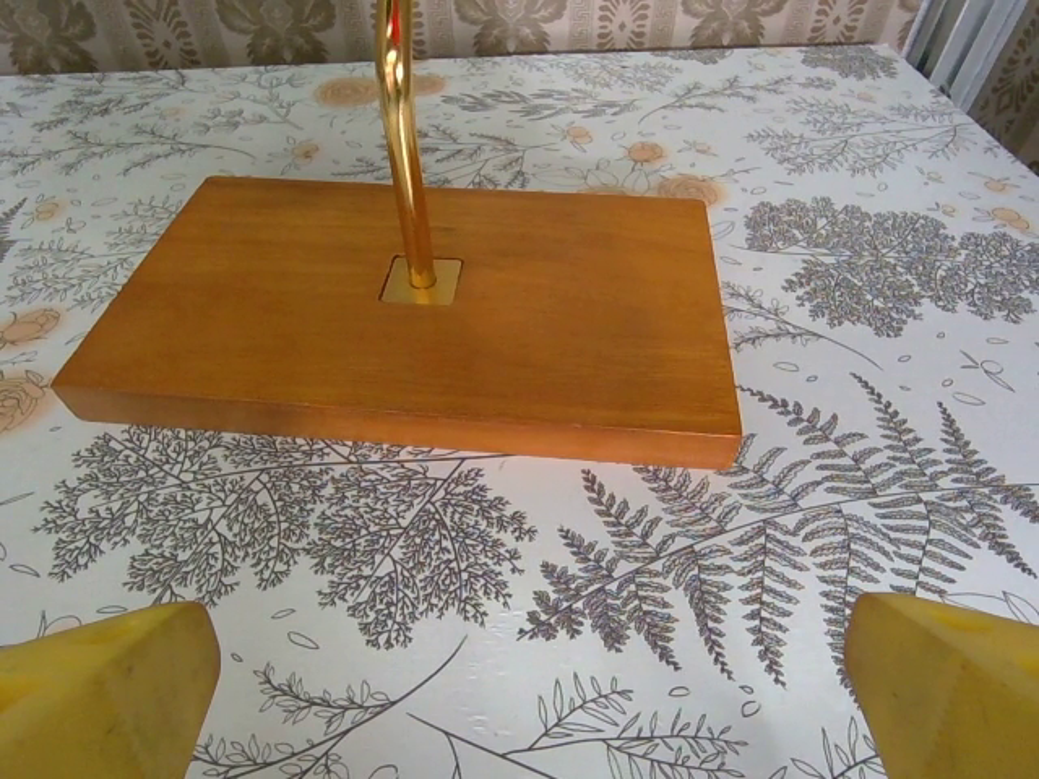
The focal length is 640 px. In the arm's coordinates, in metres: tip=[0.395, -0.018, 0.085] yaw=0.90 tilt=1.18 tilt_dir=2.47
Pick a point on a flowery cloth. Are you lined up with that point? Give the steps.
Flowery cloth: pixel (445, 615)
Going straight down, the gripper lands at: (532, 751)
Error right in the image ~ -0.022 m
Error up in the image ~ 0.032 m
Image right, in the arm's axes = (cos(yaw), sin(yaw)) = (cos(0.90), sin(0.90)) = (0.622, 0.783)
Image up, in the arm's axes = (-sin(yaw), cos(yaw)) = (-0.783, 0.622)
Move = error right * image right + error up * image up = -0.022 * (0.622, 0.783) + 0.032 * (-0.783, 0.622) = (-0.039, 0.003) m
New position = tip + move = (0.395, -0.018) + (-0.039, 0.003) = (0.356, -0.015) m
Length of the move = sqrt((-0.039)**2 + 0.003**2) = 0.039 m
Lined up (within 0.02 m)? 0.039 >= 0.02, so no
